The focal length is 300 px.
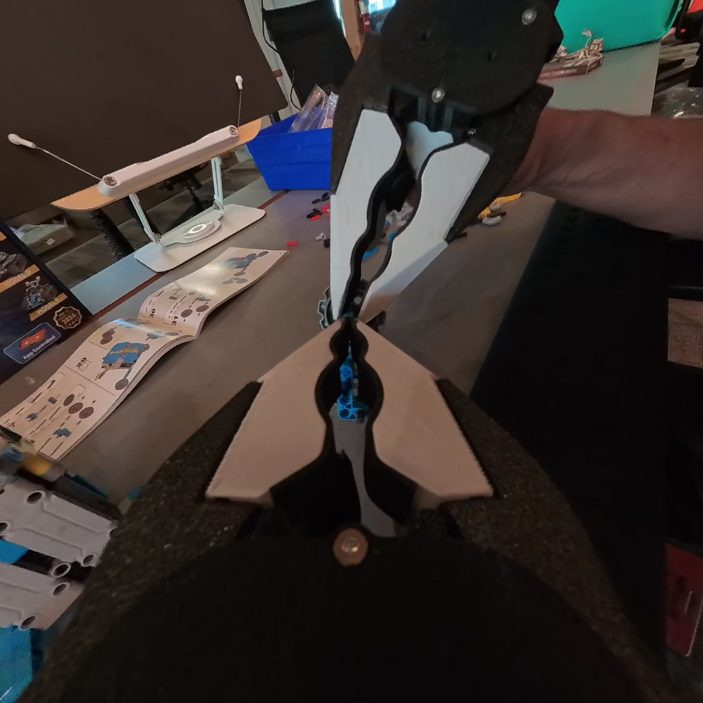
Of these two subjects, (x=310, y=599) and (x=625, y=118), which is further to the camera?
(x=625, y=118)

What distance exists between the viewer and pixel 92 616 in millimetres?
47

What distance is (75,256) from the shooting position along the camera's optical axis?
9.494ft

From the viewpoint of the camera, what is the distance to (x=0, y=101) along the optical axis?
34.0 cm

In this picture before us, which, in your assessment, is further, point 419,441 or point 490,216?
point 490,216

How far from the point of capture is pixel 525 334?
22.2cm

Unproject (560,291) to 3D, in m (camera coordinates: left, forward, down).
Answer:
(-0.170, 0.244, -0.048)

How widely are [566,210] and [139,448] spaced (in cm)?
47.6

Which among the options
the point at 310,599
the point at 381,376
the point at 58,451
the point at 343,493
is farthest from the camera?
the point at 58,451

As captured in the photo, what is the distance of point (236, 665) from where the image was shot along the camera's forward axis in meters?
0.04

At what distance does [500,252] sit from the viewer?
0.33m

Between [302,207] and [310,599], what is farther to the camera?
[302,207]

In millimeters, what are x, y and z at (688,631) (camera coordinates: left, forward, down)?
(-193, 171, 161)

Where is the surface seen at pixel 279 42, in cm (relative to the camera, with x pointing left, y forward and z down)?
(29.9, 126.9, -128.8)

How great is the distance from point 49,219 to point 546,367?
4382mm

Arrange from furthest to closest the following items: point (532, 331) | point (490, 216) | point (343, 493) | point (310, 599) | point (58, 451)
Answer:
1. point (490, 216)
2. point (58, 451)
3. point (532, 331)
4. point (343, 493)
5. point (310, 599)

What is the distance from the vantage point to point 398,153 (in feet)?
0.46

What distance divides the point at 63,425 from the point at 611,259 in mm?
518

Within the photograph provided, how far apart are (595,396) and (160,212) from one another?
386.7 cm

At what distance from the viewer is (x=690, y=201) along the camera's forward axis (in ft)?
0.72

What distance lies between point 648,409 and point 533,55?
18.3 centimetres

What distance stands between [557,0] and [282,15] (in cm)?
173.9

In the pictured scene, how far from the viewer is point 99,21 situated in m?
0.38
